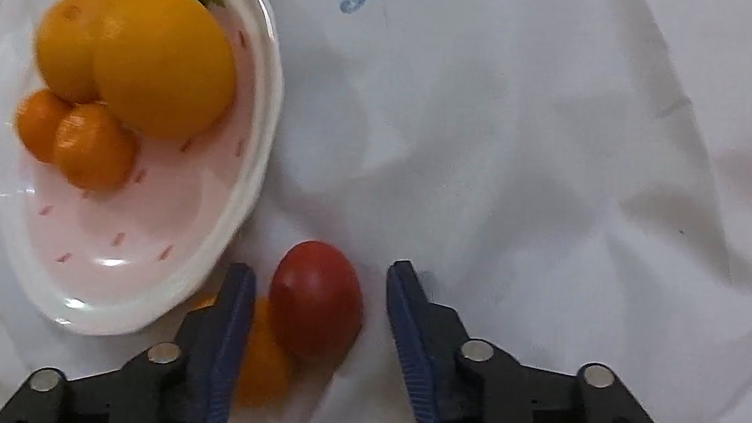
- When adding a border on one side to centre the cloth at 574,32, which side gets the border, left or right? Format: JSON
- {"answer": "right"}
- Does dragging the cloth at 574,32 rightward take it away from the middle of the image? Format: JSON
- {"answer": "yes"}
